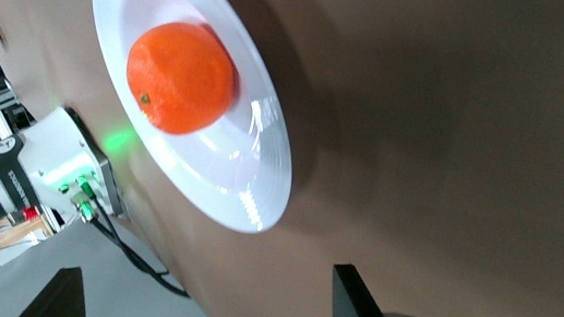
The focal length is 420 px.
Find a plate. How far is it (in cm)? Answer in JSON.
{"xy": [230, 165], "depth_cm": 32.4}
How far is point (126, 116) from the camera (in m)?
0.516
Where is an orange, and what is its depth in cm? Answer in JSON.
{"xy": [180, 71], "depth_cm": 25.3}
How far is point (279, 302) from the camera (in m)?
0.405
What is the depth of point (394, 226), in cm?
23.1
